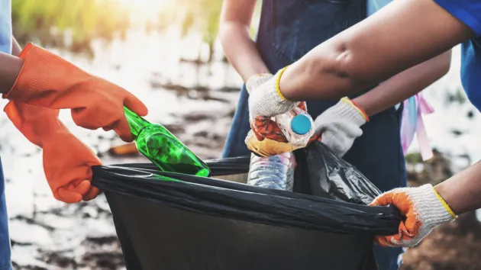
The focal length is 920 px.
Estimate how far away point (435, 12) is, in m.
1.413
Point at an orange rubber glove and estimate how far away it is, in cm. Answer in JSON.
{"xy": [57, 151], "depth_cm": 165.6}
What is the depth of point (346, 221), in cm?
146.4
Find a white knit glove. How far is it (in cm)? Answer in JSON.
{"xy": [414, 213], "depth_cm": 150.7}
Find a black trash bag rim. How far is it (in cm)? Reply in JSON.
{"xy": [246, 202], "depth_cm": 148.2}
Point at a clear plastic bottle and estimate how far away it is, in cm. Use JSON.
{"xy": [271, 149], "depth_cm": 176.6}
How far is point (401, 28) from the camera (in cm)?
143.4
